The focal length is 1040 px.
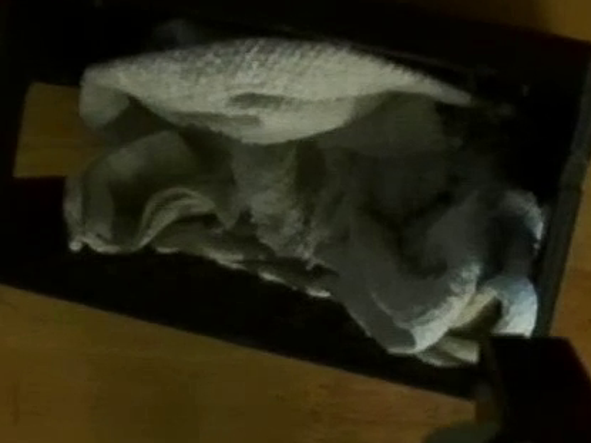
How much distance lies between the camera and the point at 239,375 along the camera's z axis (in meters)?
0.37

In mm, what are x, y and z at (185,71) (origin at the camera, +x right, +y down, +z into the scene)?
(-24, -33, 233)

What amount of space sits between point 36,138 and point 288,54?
0.17 m

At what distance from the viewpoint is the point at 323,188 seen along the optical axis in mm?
246

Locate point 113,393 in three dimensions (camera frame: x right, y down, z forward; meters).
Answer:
(-0.065, 0.062, 0.376)

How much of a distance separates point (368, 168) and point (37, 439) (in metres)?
0.20

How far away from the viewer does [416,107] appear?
24.1 cm

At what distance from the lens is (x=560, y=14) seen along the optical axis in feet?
1.12

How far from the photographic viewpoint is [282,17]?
0.752 ft

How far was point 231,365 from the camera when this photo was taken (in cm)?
36.8

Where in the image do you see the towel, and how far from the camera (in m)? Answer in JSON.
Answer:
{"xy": [278, 170], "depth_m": 0.246}

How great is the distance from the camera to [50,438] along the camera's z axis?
0.38 metres

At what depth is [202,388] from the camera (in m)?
0.37
